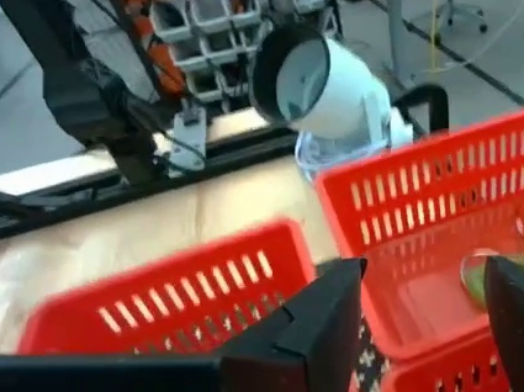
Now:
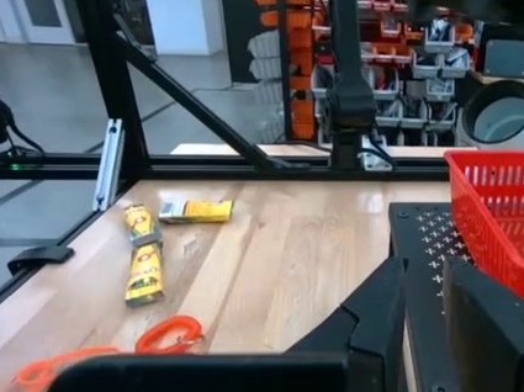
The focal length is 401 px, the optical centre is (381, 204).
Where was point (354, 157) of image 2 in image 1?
[149, 165]
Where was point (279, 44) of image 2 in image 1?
out of view
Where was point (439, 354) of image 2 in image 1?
out of view
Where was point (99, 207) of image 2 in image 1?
out of view
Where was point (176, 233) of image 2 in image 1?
out of view
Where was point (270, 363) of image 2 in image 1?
on the gripper
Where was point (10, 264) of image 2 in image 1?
out of view
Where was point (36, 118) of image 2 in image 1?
out of view
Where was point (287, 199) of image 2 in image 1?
[67, 253]
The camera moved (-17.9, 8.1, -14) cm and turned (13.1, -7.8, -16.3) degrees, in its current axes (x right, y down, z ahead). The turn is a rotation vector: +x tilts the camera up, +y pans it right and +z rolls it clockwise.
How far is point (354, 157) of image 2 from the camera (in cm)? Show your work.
In image 1: (149, 165)
Lens distortion: small
Without the rotation = (149, 165) rotated by (-13.1, 7.8, 16.3) degrees = (225, 204)
Parallax in x = 225 - 354 = -129 px
Pixels from centre = 225 - 381 = -156 px
Depth = (focal length * move right - pixels from centre * move ahead) / parallax = (401 * (-17.9) - (-156) * (-14)) / (-129) = (-7177.9 - 2184) / (-129) = -9361.9 / (-129) = 72.6 cm
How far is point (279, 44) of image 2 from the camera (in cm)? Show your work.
In image 1: out of view, so can't triangulate
Depth by eye ≈ 262.6 cm
